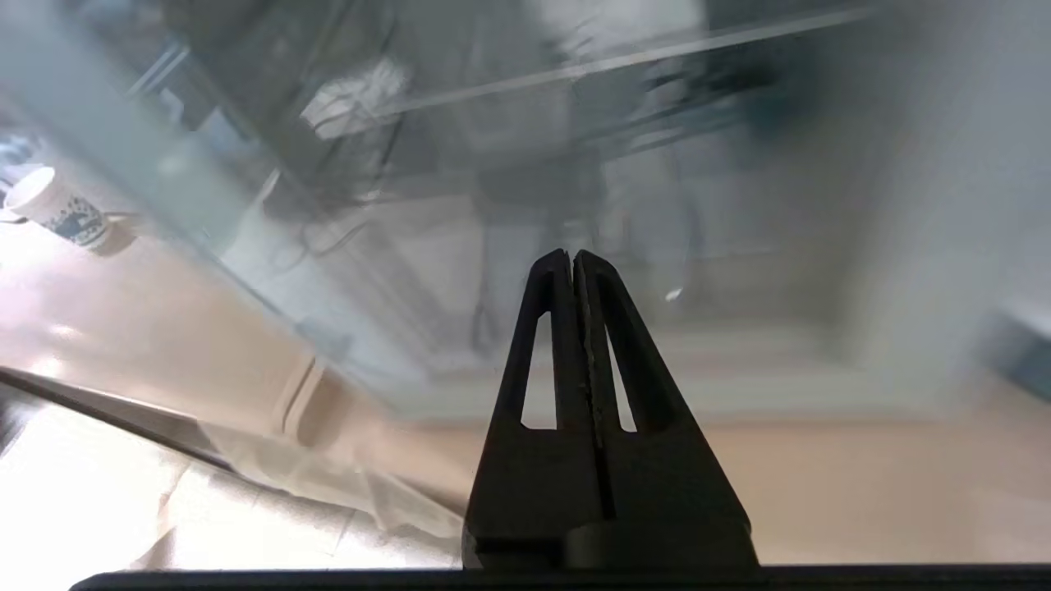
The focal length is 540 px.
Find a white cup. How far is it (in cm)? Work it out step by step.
Position in the image: (52, 195)
Edge pixels: (49, 229), (70, 188)
Apparent size = √((70 - 49)² + (229 - 188)²) = 46 px
Actual size ≈ 6.8 cm
Distance = focal length × actual size / apparent size = 540 × 6.8 / 46 = 79.8 cm
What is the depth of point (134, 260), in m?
0.73
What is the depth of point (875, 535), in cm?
31.4
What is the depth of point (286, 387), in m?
0.48
